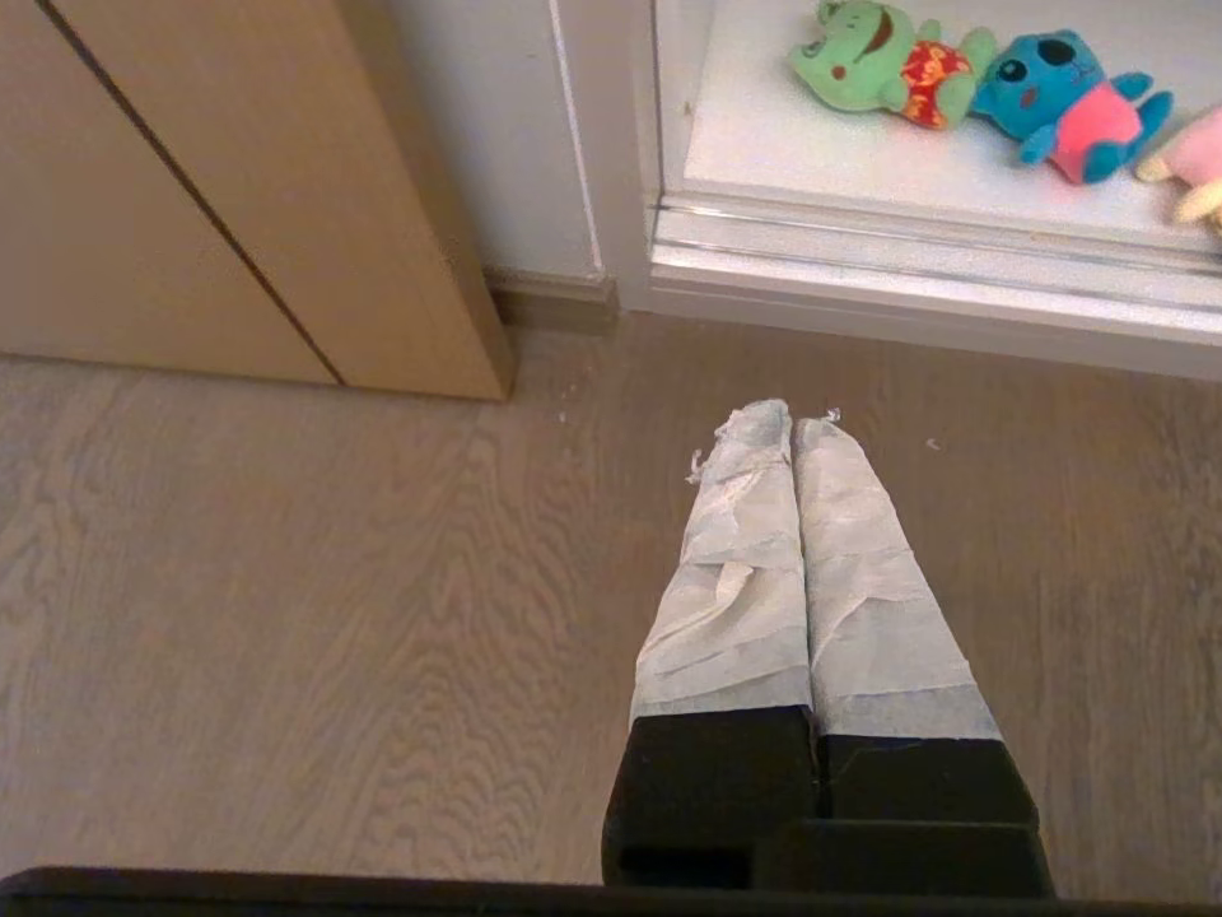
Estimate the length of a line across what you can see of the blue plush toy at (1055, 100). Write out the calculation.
Actual size ≈ 16.9 cm
Edges: (993, 64), (1139, 149)
Size in the image = √((1139 − 993)² + (149 − 64)²) = 169 px
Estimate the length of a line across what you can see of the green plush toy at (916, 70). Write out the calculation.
Actual size ≈ 17.4 cm
Edges: (810, 44), (977, 85)
Size in the image = √((977 − 810)² + (85 − 44)²) = 172 px
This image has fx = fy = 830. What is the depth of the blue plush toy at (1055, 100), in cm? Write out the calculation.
Depth = focal length × actual size / size in the image = 830 × 16.9 / 169 = 83.0 cm
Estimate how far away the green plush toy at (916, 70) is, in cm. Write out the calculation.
Depth = focal length × actual size / size in the image = 830 × 17.4 / 172 = 84.0 cm
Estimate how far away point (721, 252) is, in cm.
83.5
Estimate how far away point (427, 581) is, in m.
0.761
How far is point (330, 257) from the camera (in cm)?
60.9
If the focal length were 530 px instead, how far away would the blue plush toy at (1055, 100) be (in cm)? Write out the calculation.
Depth = focal length × actual size / size in the image = 530 × 16.9 / 169 = 53.0 cm
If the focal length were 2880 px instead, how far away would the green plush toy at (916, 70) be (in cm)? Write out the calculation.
Depth = focal length × actual size / size in the image = 2880 × 17.4 / 172 = 291.3 cm
